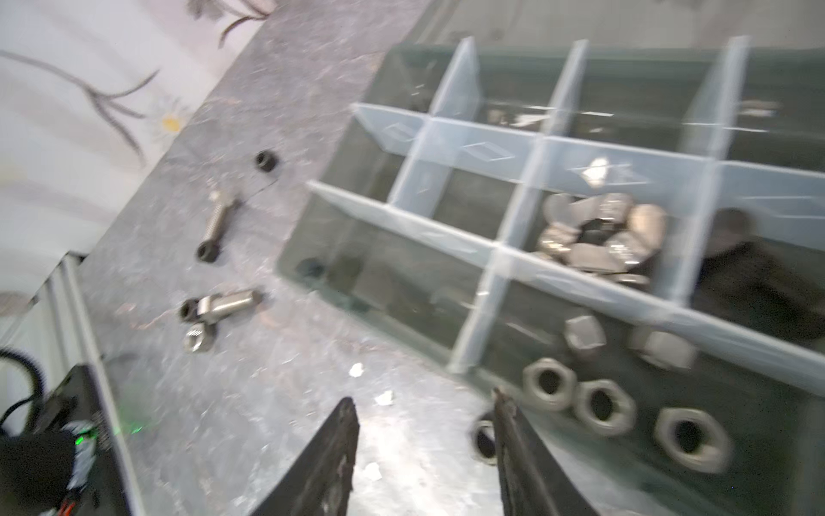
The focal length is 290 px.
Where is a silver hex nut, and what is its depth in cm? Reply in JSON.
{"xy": [548, 377], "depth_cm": 16.1}
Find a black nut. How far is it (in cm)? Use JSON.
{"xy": [207, 253], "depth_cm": 30.7}
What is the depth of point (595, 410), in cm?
14.9
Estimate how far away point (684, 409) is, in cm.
13.4
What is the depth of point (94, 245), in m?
0.461
